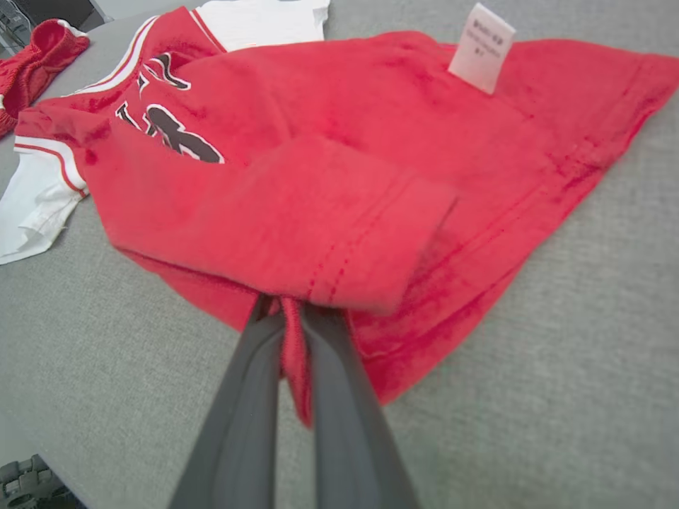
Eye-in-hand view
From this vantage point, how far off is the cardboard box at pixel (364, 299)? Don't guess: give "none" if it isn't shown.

none

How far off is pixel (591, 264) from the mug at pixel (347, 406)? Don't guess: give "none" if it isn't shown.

none

